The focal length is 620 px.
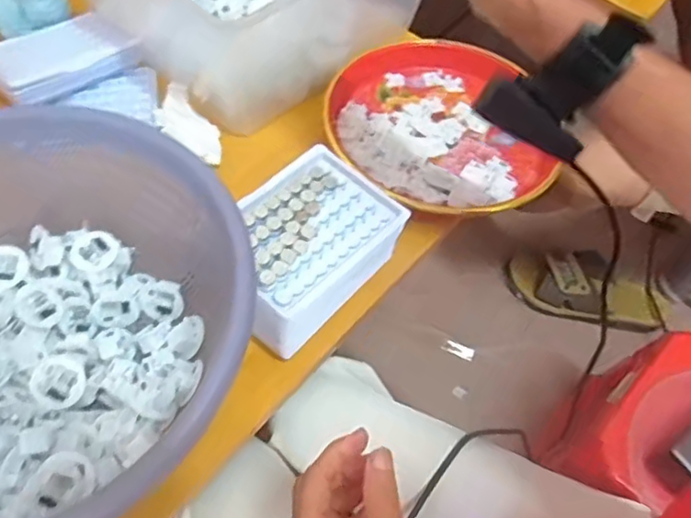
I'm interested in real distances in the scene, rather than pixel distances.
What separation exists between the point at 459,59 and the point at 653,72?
0.308 m

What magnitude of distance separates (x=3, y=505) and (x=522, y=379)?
81.1cm

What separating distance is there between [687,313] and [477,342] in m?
0.367

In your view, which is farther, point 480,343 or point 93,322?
point 480,343

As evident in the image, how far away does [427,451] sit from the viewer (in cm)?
48.0

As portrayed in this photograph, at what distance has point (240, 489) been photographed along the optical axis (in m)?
0.476

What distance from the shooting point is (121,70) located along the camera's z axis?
585mm

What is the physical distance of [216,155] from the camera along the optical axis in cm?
55.9

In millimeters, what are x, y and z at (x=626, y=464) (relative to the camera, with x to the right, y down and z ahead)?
(301, 221, 682)

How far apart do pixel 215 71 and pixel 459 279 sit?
25.82 inches

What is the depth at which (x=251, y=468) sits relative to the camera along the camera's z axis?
48.3cm

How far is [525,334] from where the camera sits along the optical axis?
3.452 feet

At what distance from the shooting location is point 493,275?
43.78 inches

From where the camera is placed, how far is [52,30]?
1.962 ft

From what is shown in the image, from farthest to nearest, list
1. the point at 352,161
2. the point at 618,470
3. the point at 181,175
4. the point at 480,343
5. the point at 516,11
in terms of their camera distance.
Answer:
the point at 480,343
the point at 618,470
the point at 352,161
the point at 181,175
the point at 516,11

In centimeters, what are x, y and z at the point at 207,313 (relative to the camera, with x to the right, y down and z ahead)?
(-10.0, 3.9, 44.8)

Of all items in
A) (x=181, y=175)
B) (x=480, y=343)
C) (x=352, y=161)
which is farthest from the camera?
(x=480, y=343)

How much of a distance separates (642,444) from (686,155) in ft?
1.416

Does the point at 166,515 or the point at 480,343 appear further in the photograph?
the point at 480,343

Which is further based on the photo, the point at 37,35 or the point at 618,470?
the point at 618,470

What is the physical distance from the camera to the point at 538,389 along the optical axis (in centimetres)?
99.0

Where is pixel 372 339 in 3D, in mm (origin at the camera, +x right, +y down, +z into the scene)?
(43, 130, 1012)

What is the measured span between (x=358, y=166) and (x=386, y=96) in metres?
0.117
